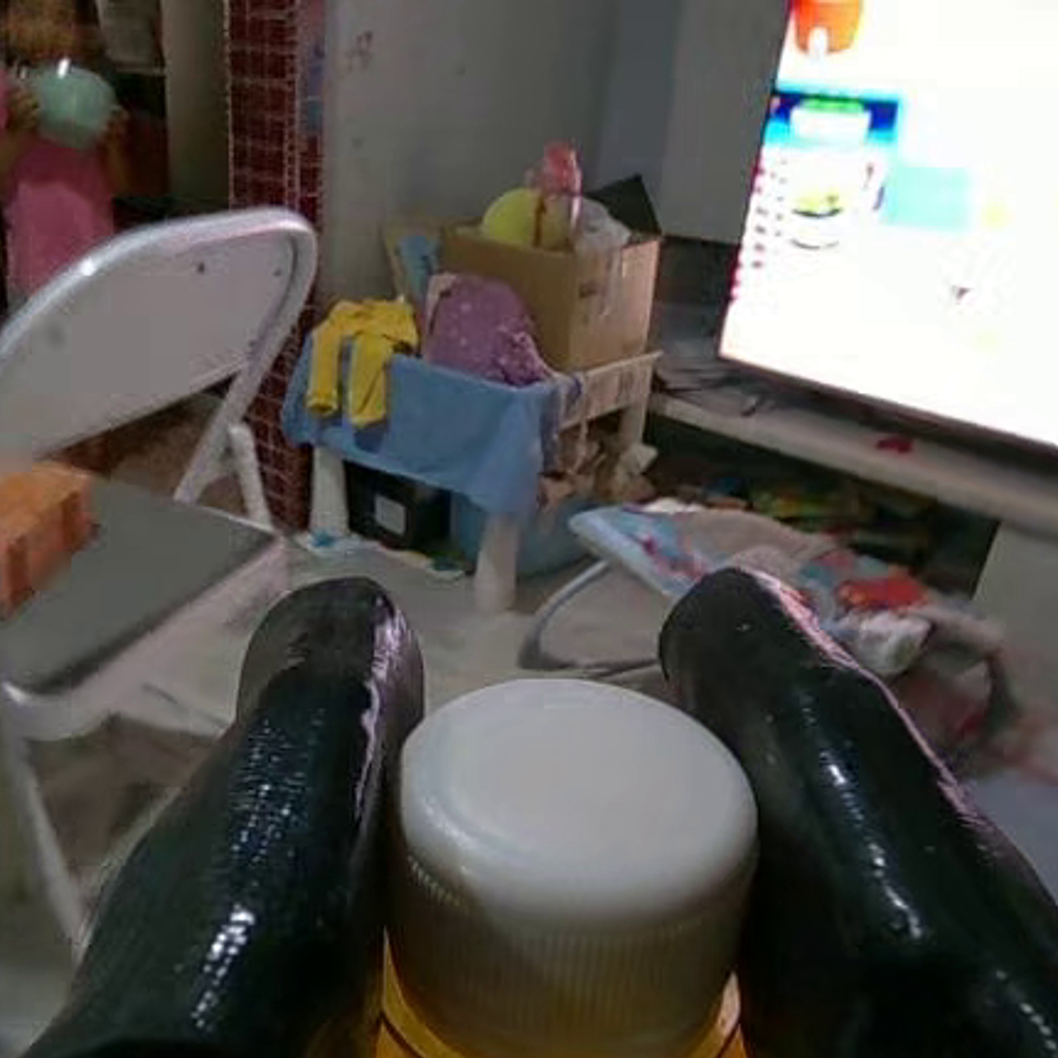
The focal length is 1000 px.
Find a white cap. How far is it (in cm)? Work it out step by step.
Position in the image: (576, 823)
Opposite edges: (396, 869), (744, 896)
Apparent size = √((744 − 396)² + (896 − 869)²) = 349 px
True size ≈ 2.4 cm
Depth = focal length × true size / apparent size = 1000 × 2.4 / 349 = 6.9 cm
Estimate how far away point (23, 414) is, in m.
0.709
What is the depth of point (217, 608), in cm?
97.8
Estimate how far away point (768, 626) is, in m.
0.088
